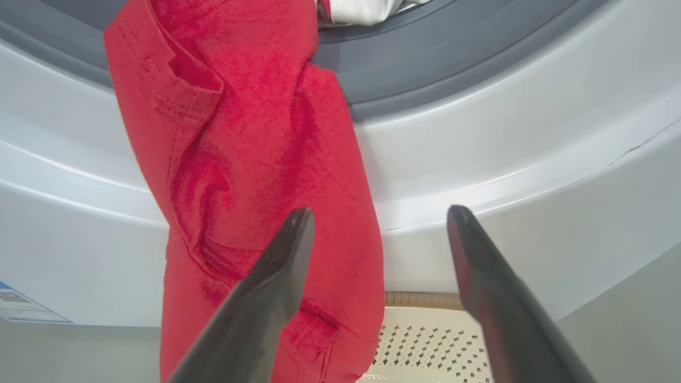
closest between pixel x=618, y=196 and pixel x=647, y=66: Pixel x=647, y=66.
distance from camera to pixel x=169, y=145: 0.16 meters.
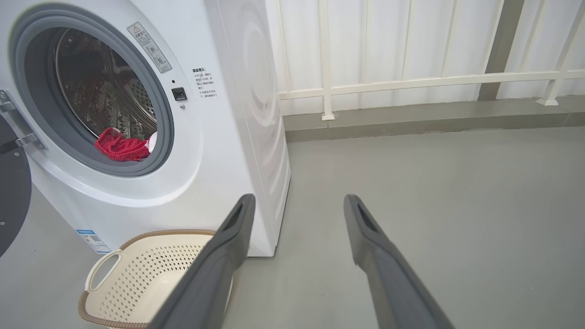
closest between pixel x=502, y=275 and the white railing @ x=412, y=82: Pixel x=502, y=275.
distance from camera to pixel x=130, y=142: 0.61 meters.
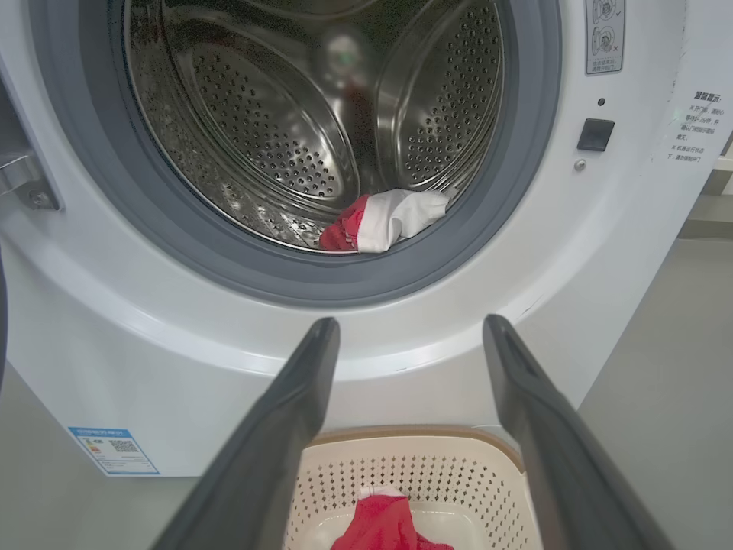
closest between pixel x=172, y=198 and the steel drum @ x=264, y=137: Pixel x=172, y=198.
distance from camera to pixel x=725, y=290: 0.91 meters.
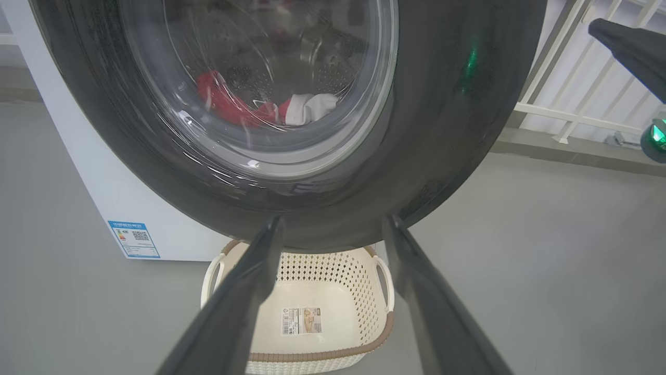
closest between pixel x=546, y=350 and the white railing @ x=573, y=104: Pixel x=546, y=350.
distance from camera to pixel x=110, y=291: 0.51 meters.
